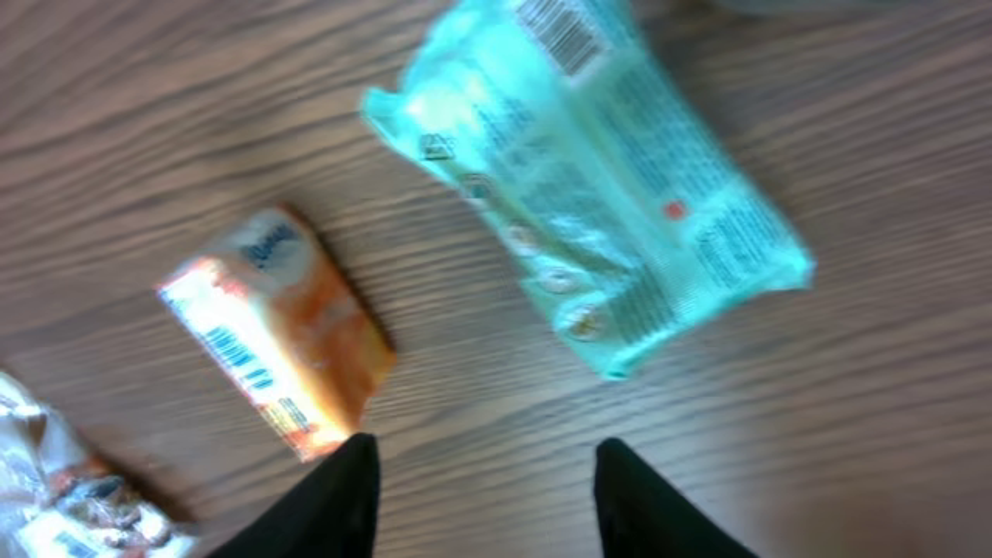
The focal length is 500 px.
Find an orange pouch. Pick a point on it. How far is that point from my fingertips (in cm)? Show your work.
Where the fingertips would meet: at (490, 461), depth ≈ 9.5 cm
Orange pouch: at (259, 296), depth ≈ 14.9 cm
Ahead = object depth - fingertip depth = 14.9 - 9.5 = 5.4 cm
Right of the fingertips ≈ -6.9 cm
Down from the fingertips ≈ -2.9 cm
Straight-line distance = √(ahead² + right² + down²) = √(5.4² + (-6.9)² + (-2.9)²) = 9.2 cm
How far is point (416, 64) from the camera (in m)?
0.153
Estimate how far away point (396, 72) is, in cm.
16.1
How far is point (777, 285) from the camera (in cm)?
15.2
